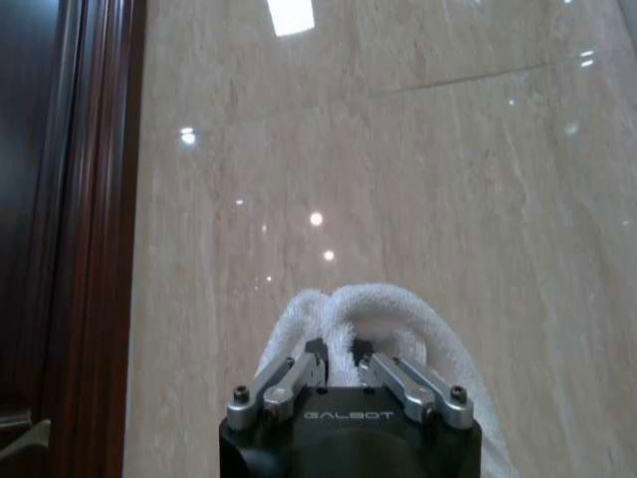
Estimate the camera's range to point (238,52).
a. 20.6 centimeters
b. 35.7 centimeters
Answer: b.
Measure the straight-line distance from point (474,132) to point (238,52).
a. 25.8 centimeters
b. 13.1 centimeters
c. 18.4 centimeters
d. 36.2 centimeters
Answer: a.
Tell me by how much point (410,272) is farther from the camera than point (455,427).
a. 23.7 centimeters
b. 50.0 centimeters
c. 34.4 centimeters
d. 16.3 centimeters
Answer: d.
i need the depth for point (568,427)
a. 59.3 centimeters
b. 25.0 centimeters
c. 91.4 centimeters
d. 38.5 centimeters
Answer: b.
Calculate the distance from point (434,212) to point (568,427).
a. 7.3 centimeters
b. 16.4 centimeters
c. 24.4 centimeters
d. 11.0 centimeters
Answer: b.
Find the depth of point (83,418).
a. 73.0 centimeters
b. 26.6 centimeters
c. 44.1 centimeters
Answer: b.
